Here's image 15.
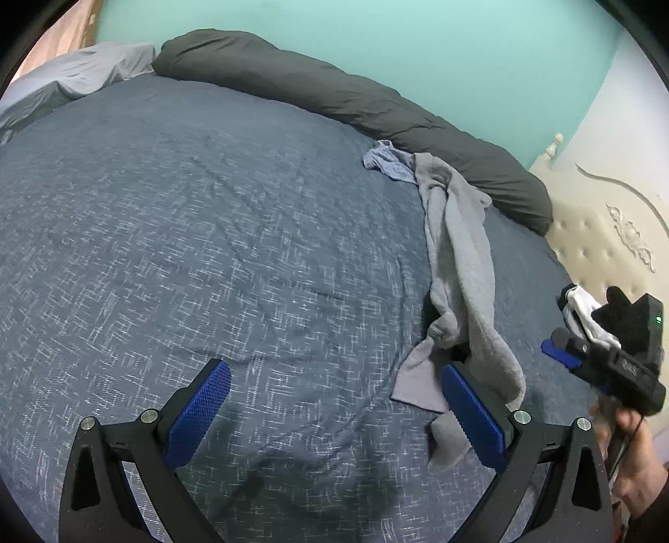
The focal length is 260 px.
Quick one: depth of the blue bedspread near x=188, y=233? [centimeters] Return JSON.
{"answer_cm": 22.8}
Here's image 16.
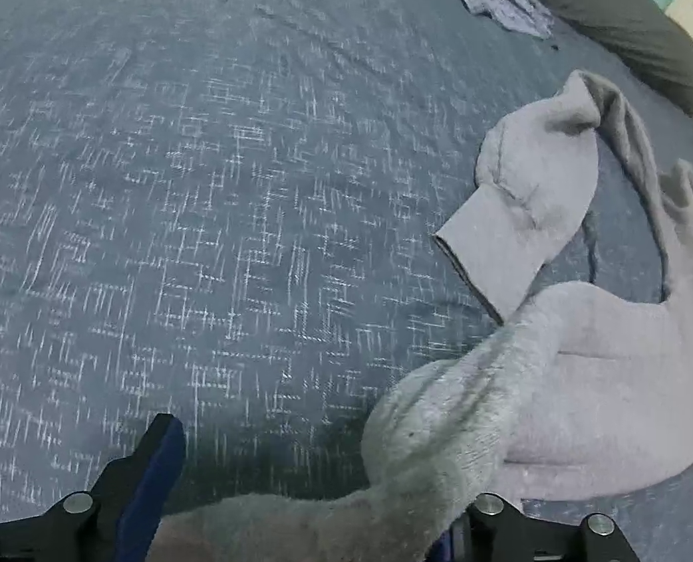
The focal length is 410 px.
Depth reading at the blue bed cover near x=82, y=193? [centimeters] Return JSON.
{"answer_cm": 18.3}
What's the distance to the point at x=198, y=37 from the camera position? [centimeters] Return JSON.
{"answer_cm": 26.5}
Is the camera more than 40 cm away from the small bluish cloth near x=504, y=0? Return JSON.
{"answer": true}
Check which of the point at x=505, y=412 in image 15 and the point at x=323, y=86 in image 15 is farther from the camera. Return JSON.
{"answer": "point at x=323, y=86 in image 15"}
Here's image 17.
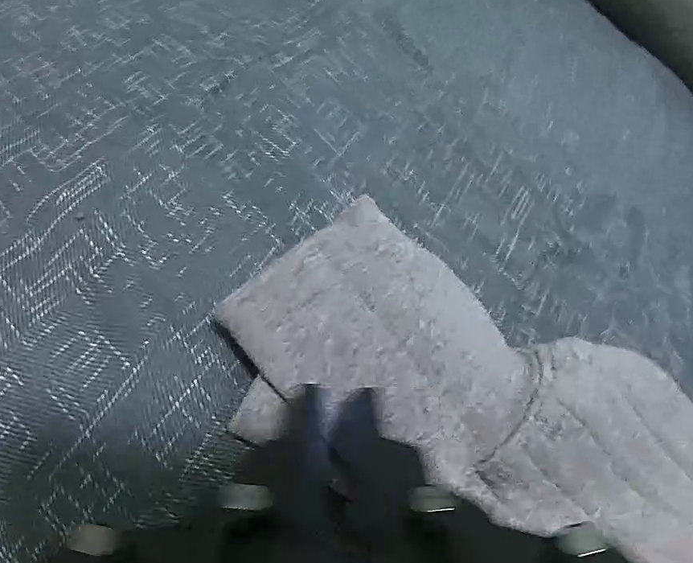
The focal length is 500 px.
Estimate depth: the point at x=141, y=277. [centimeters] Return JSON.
{"answer_cm": 14.6}
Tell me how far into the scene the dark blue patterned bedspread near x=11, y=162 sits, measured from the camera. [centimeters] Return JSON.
{"answer_cm": 14.2}
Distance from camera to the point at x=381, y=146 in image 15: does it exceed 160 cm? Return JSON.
{"answer": false}
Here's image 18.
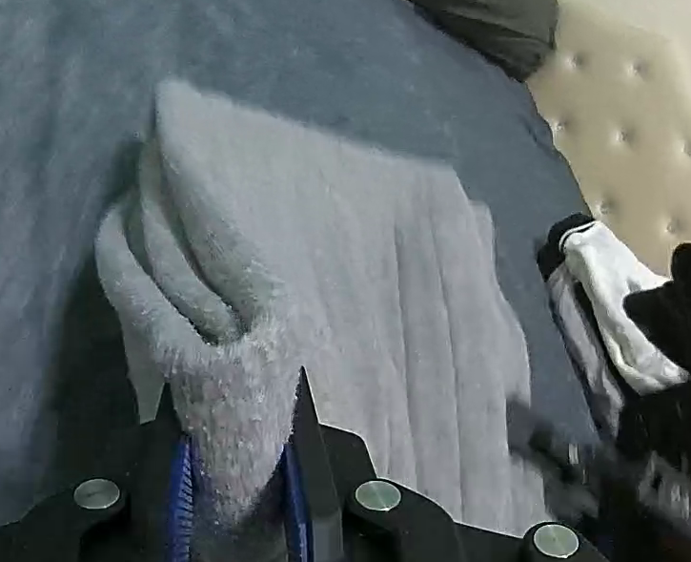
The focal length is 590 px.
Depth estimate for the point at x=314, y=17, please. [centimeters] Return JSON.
{"answer_cm": 60.0}
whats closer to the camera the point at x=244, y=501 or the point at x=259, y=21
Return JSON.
{"answer": "point at x=244, y=501"}
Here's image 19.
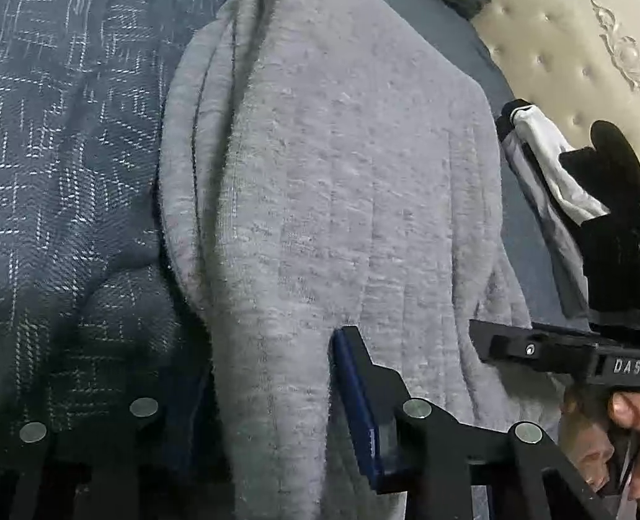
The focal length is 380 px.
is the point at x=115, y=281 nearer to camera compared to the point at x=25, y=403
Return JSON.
{"answer": false}
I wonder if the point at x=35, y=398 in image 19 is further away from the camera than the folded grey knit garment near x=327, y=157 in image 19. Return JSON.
{"answer": false}
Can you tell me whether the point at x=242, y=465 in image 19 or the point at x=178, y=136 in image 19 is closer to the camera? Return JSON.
{"answer": "point at x=242, y=465 in image 19"}
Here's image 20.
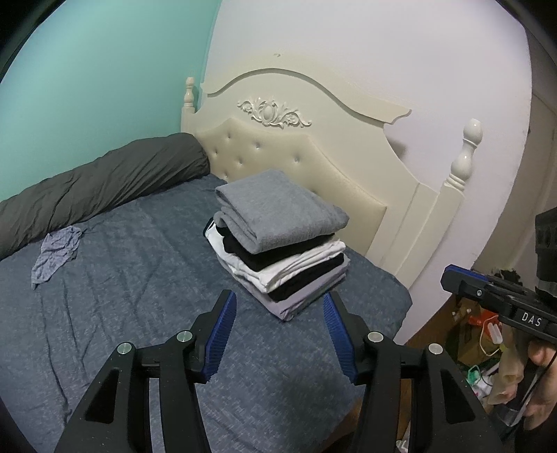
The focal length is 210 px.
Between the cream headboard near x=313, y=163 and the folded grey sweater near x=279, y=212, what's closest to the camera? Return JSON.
{"answer": "folded grey sweater"}
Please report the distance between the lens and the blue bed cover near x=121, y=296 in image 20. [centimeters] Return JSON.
{"answer_cm": 46.1}
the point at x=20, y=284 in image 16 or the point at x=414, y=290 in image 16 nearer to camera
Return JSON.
{"answer": "point at x=20, y=284 in image 16"}
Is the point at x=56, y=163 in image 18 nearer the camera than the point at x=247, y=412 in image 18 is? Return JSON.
{"answer": false}
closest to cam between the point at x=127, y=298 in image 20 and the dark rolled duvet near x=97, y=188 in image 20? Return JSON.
{"answer": "point at x=127, y=298 in image 20"}
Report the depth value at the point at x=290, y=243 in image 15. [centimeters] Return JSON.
{"answer_cm": 28.5}
